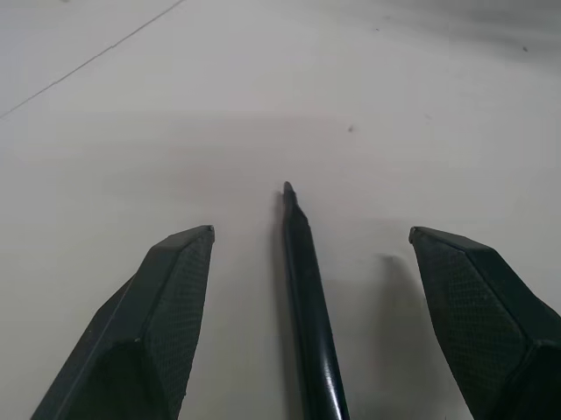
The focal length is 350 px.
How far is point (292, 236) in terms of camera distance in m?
0.106

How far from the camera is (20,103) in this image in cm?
16.2

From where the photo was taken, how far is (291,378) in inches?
3.57

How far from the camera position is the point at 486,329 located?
64 millimetres

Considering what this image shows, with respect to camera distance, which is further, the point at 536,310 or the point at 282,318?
the point at 282,318

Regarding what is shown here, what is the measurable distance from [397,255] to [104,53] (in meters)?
0.186

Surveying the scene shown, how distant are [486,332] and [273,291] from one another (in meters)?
0.057

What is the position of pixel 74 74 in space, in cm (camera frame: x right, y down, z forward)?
(-10.7, -7.0, 17.7)

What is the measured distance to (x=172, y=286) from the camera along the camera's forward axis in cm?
6.8

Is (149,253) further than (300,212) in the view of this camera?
No

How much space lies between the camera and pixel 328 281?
0.350 feet

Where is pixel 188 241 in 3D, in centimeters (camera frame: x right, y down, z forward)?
(-2.2, 0.7, 8.1)

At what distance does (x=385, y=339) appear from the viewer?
0.315 feet

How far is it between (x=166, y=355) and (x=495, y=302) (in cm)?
6.1

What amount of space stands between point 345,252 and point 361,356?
0.104 feet

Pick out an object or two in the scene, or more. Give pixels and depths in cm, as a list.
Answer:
- marker (308,297): 9.4 cm

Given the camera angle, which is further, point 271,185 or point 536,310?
point 271,185

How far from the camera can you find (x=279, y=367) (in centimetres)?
9.2
